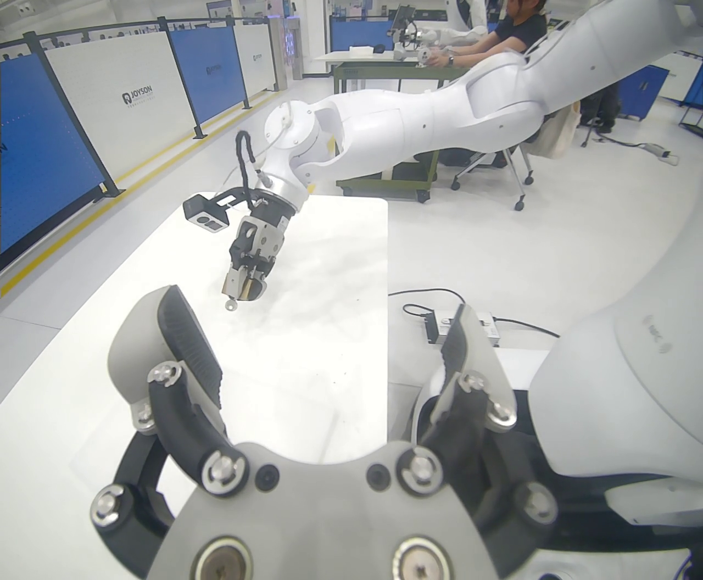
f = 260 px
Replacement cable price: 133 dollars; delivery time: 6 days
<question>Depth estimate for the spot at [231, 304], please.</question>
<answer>39.0 cm</answer>
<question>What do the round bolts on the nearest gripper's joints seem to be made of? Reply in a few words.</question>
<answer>Shiny metal</answer>
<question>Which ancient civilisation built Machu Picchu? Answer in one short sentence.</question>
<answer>Machu Picchu was built by the Inca.</answer>
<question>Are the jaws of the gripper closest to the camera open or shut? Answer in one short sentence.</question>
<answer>The jaws of the closest gripper are open.</answer>
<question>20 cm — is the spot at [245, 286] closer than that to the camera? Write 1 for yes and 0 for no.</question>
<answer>0</answer>
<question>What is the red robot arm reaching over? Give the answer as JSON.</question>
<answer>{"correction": "the robot arm is white, not red", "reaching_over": "a white table"}</answer>
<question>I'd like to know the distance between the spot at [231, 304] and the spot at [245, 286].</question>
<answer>3.6 cm</answer>
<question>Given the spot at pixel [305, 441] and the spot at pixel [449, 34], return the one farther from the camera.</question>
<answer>The spot at pixel [449, 34]</answer>
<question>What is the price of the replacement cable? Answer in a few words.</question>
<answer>133 dollars</answer>
